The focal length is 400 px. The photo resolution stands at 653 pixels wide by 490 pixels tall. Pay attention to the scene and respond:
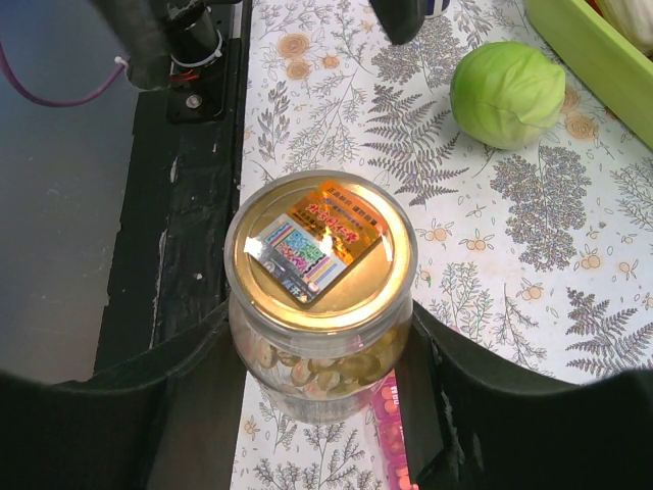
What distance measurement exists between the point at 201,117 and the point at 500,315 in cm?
37.8

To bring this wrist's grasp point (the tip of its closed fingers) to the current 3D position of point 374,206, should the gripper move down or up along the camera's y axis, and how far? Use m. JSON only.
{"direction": "up", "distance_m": 0.028}

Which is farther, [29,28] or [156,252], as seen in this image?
[29,28]

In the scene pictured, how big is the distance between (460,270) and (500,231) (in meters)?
0.05

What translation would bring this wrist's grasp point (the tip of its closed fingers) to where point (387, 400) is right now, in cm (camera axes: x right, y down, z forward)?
(5.0, 10.2, 17.1)

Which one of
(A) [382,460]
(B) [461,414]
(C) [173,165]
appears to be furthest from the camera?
(C) [173,165]

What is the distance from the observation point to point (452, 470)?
0.08 m

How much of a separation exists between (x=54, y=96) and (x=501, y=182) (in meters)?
0.55

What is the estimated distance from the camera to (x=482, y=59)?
332mm

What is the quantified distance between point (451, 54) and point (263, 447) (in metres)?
0.44

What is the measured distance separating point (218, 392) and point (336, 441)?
0.832 ft

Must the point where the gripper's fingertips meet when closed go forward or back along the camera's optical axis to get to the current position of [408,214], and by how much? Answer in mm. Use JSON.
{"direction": "forward", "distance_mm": 235}

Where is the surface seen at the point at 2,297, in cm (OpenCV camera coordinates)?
(-33.9, 5.0, 41.4)

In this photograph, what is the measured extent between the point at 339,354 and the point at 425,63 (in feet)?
1.46

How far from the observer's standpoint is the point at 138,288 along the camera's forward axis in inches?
15.51

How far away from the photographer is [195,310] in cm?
38.0

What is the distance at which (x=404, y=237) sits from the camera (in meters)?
0.08

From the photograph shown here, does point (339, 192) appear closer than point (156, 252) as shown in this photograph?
Yes

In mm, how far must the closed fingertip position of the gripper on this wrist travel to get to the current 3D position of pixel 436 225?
254

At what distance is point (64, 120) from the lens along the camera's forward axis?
0.49 metres

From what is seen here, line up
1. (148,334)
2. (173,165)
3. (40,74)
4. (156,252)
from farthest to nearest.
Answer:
1. (40,74)
2. (173,165)
3. (156,252)
4. (148,334)

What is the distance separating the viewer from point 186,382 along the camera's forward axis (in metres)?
0.08

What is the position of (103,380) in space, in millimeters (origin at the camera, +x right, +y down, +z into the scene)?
(-40, 23, 71)

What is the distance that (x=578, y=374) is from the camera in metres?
0.32

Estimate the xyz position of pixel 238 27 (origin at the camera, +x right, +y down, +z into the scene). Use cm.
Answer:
(-11.3, -28.3, 50.7)

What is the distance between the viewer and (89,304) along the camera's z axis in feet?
1.30

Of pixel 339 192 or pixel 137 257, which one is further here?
pixel 137 257
